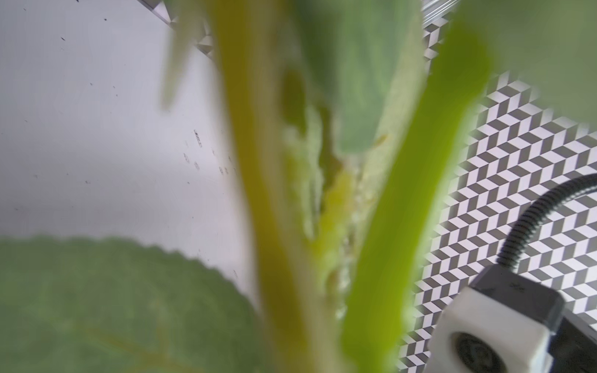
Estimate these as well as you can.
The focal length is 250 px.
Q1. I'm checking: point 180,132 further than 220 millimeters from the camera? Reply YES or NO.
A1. YES

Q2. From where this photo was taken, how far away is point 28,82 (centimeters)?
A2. 17.4

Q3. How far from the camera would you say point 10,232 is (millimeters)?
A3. 130

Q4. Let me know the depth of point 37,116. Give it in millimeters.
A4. 169

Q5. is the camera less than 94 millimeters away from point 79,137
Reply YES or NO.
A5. NO

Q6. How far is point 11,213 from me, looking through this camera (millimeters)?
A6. 134

